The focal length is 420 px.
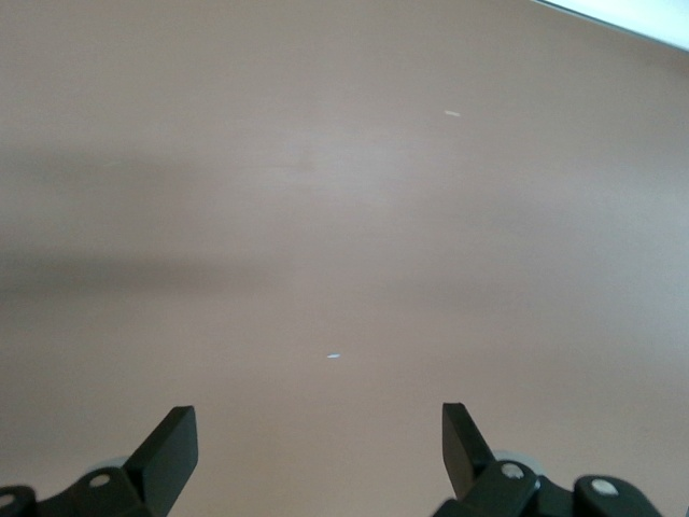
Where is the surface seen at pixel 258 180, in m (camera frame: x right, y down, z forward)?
(-0.085, -0.077, 0.403)

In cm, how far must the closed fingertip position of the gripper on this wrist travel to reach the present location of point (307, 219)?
28.3

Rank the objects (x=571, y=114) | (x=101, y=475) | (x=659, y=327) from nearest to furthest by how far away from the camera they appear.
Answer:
(x=101, y=475) → (x=571, y=114) → (x=659, y=327)

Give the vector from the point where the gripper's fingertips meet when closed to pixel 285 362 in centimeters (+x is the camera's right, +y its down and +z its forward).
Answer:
(-5.6, 5.2, 29.1)

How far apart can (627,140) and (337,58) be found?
0.39 meters

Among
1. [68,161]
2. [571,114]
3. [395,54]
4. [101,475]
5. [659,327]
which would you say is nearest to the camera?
[101,475]

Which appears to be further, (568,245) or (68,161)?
(568,245)

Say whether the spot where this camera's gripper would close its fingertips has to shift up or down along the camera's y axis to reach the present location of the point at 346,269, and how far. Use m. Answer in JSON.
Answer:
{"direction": "up", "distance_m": 0.049}

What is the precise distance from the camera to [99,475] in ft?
0.34

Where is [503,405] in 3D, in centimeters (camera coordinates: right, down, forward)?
(21.3, 19.8, 56.6)

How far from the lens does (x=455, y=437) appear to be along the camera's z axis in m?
0.13

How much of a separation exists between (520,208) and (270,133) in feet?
1.00

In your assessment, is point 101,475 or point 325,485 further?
point 325,485

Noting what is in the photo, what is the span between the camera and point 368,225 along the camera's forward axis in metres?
0.45

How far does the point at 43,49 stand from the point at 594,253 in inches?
25.00

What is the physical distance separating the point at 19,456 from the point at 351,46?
1.655 ft

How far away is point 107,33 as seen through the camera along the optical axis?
34.0 centimetres

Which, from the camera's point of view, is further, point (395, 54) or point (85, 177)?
point (395, 54)

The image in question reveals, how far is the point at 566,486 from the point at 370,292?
1.581 ft

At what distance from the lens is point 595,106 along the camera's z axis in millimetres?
499

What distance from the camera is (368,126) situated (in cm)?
42.3

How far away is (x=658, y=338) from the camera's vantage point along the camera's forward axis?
0.63 metres

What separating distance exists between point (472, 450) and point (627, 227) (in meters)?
0.57

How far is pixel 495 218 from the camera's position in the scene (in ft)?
1.62

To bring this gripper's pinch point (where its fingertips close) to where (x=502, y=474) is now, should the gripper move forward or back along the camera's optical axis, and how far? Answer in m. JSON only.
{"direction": "back", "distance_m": 0.061}

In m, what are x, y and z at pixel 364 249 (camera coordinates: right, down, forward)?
(0.019, -0.012, 0.452)

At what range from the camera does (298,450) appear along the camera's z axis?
486 mm
